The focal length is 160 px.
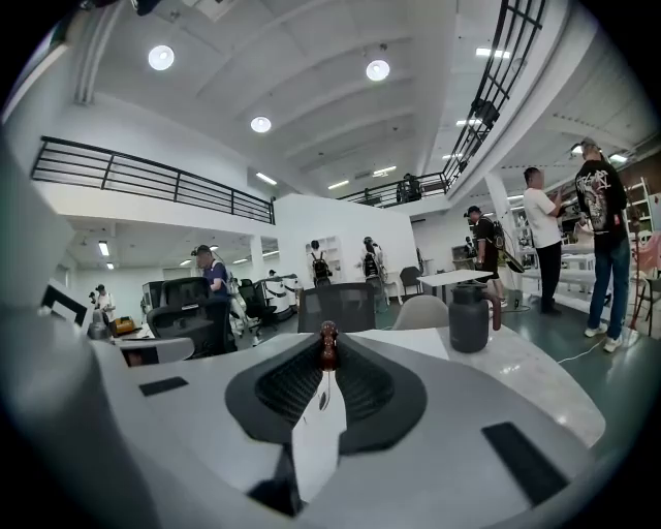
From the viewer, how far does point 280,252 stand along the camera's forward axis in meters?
4.737

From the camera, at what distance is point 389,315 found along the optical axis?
2707 millimetres

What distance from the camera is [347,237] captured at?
3.900 m

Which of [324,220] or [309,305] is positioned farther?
[324,220]

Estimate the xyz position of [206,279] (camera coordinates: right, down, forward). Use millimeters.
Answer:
(-776, 105, 808)

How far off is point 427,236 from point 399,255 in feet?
8.103

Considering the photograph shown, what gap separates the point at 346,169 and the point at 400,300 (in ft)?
20.184

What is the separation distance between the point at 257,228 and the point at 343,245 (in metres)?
2.526

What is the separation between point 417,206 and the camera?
440.8cm

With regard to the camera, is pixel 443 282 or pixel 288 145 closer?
pixel 443 282

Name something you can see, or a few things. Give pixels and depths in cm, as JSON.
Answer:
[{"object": "spoon", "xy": [327, 344], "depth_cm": 9.9}]

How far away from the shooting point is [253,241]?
4109 mm

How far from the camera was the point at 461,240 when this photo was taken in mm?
4520

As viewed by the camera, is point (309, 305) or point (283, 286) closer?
point (309, 305)

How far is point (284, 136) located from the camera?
4494 mm

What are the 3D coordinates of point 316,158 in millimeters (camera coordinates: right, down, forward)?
(-659, -4374, 5879)

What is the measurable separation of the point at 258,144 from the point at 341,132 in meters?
2.941

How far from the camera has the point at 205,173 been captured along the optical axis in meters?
3.079
